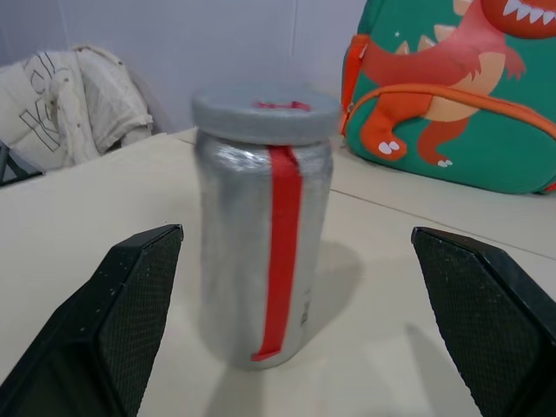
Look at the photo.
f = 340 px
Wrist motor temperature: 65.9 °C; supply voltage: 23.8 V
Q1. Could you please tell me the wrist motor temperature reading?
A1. 65.9 °C

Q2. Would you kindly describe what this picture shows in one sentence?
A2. A silver cylindrical container with a grey lid and a red stripe stands on a pale table between two dark gripper fingers, with a green dinosaur-patterned bag and some off-white fabric behind it.

Q3. How far is the jar at pixel <265, 235> from me, looking through this camera? Reply in plain English.
A3. 4.5 inches from the camera.

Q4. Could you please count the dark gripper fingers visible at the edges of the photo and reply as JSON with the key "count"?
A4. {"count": 2}

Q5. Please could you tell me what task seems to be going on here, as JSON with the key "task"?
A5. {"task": "approaching a silver cylindrical container, apparently to grasp it"}

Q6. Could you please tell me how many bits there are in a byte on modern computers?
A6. Eight bits

